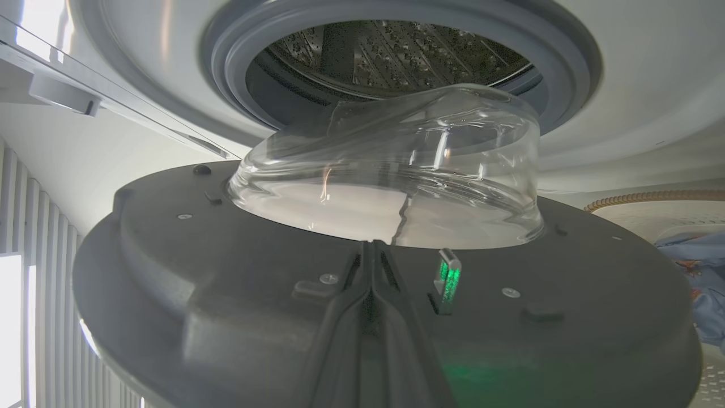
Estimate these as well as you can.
Q1. Compute the depth of the spot at x=641, y=165 in camera coordinates.
1) 0.28 m 2) 0.13 m
A1. 1) 0.28 m

Q2. Compute the depth of the spot at x=557, y=172 in camera coordinates.
1) 0.11 m 2) 0.39 m 3) 0.21 m
A2. 2) 0.39 m

Q3. Would you say the spot at x=657, y=177 or the spot at x=654, y=147 is farther from the camera?
1) the spot at x=657, y=177 2) the spot at x=654, y=147
A3. 1) the spot at x=657, y=177

Q4. Compute the depth of the spot at x=666, y=148 in camera coordinates.
1) 0.23 m 2) 0.48 m 3) 0.11 m 4) 0.99 m
A4. 1) 0.23 m

Q5. distance from camera to the spot at x=188, y=134?
1) 0.09 m 2) 0.36 m 3) 0.05 m 4) 0.18 m
A5. 2) 0.36 m

